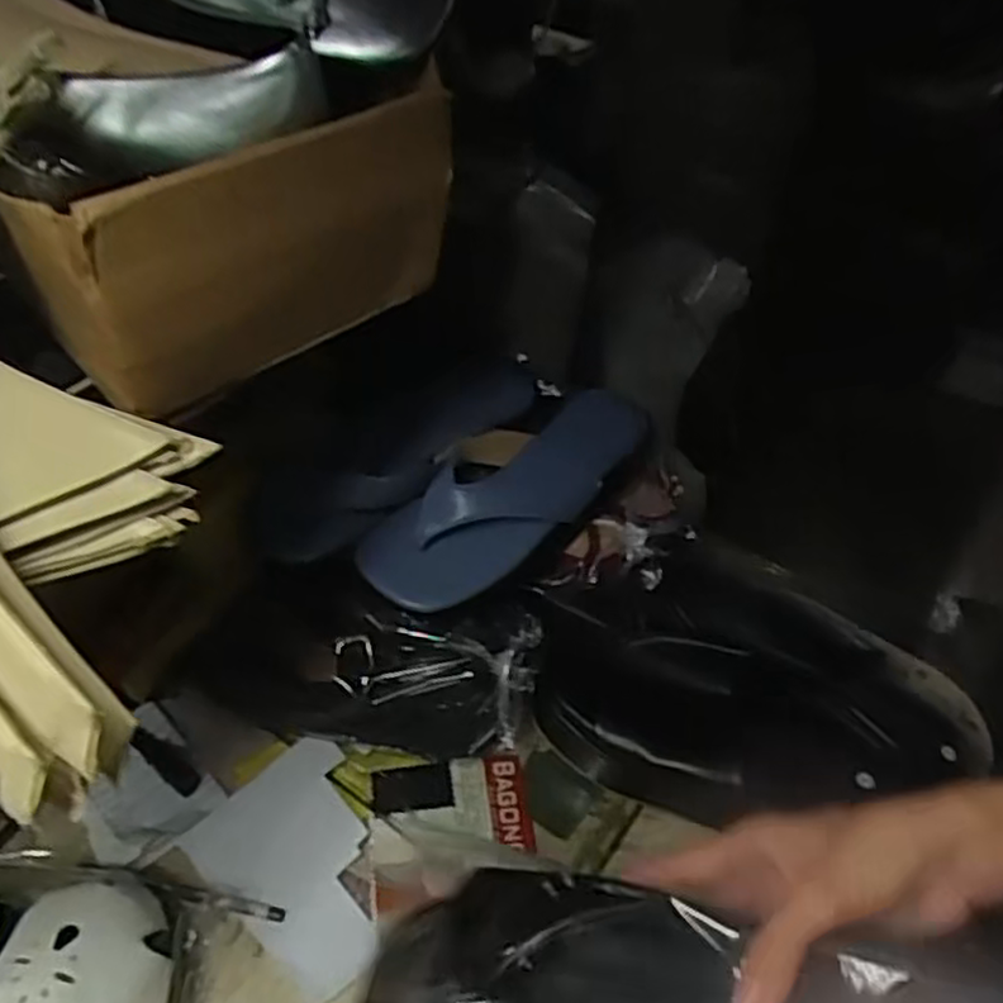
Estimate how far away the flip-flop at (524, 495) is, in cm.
62.9
